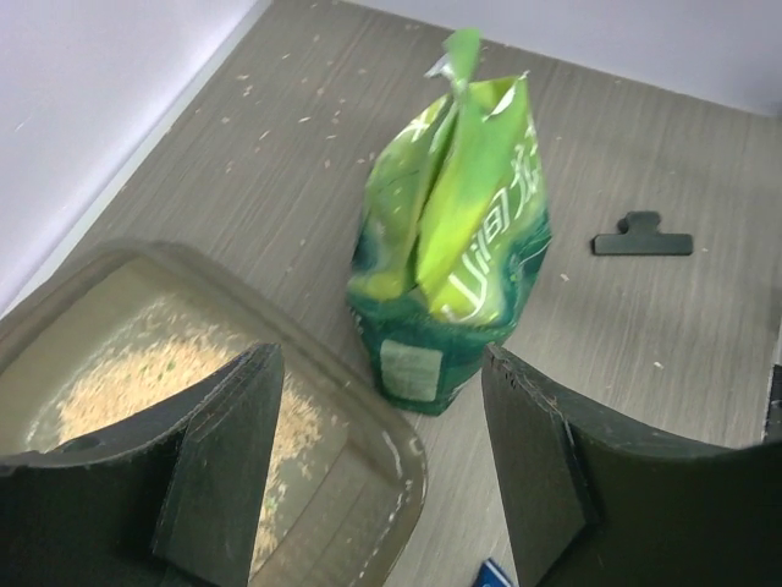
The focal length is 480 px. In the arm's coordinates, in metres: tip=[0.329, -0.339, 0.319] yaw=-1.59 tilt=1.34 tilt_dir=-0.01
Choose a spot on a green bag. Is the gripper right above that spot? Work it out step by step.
Green bag: at (455, 237)
Spot straight below the gripper: (403, 456)
Error right in the picture ≈ 0.034 m
Error up in the picture ≈ 0.093 m
Picture right, in the arm's axes = (cos(yaw), sin(yaw)) = (cos(-1.59), sin(-1.59)) = (-0.019, -1.000)
Picture up, in the arm's axes = (-sin(yaw), cos(yaw)) = (1.000, -0.019)
Move = error right × picture right + error up × picture up = 0.034 × (-0.019, -1.000) + 0.093 × (1.000, -0.019) = (0.092, -0.036) m
Goal = tip + move = (0.329, -0.339) + (0.092, -0.036) = (0.421, -0.375) m
Distance to move = √(0.092² + (-0.036)²) = 0.099 m
Lined up (within 0.02 m)? 0.099 ≥ 0.02, so no
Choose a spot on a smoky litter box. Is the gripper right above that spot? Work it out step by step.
Smoky litter box: at (117, 335)
Spot straight below the gripper: (403, 456)
Error right in the picture ≈ -0.281 m
Error up in the picture ≈ 0.127 m
Picture right, in the arm's axes = (cos(yaw), sin(yaw)) = (cos(-1.59), sin(-1.59)) = (-0.019, -1.000)
Picture up, in the arm's axes = (-sin(yaw), cos(yaw)) = (1.000, -0.019)
Move = error right × picture right + error up × picture up = -0.281 × (-0.019, -1.000) + 0.127 × (1.000, -0.019) = (0.132, 0.279) m
Goal = tip + move = (0.329, -0.339) + (0.132, 0.279) = (0.461, -0.060) m
Distance to move = √(0.132² + 0.279²) = 0.309 m
Lined up (within 0.02 m)? 0.309 ≥ 0.02, so no
